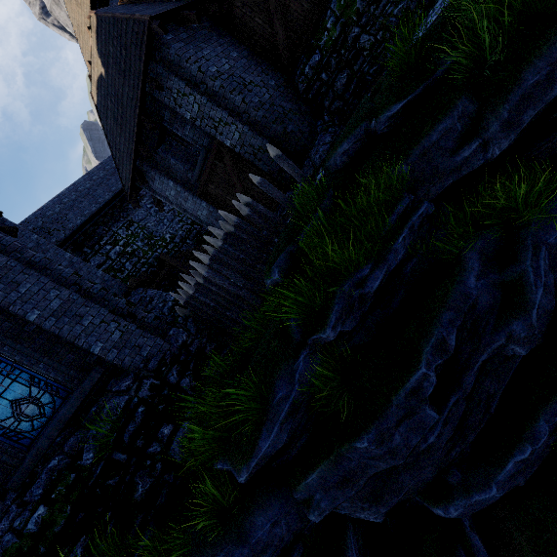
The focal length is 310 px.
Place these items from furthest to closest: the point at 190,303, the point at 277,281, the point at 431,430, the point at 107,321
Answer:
the point at 190,303 → the point at 107,321 → the point at 277,281 → the point at 431,430

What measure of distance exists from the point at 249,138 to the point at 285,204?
3.30m

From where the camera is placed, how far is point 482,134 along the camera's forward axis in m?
4.88

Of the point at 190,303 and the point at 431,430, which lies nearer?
the point at 431,430

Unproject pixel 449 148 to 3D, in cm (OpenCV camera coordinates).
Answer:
(276, -209, 516)

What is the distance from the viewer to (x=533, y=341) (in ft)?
13.8

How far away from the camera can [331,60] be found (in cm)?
1006

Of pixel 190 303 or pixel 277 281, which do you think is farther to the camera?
pixel 190 303

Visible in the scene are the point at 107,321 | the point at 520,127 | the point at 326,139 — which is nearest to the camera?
the point at 520,127

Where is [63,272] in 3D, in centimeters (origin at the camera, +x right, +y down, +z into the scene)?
(-530, -14, 761)

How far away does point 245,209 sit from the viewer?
7.99 meters

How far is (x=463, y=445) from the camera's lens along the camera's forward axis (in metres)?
4.60

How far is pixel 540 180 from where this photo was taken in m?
4.29

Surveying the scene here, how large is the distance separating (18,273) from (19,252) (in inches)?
28.6

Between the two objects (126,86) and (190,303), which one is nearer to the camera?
(190,303)

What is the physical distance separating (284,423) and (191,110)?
9.69 m

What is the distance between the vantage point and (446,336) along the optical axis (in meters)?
4.07

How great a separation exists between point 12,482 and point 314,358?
19.1ft

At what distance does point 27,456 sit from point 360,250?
715 cm

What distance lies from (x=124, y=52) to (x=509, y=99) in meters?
10.6

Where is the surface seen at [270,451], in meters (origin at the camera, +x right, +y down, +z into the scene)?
(-0.12, 2.58, 4.60)

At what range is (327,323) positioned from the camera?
4.53m

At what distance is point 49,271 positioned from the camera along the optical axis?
7473 mm
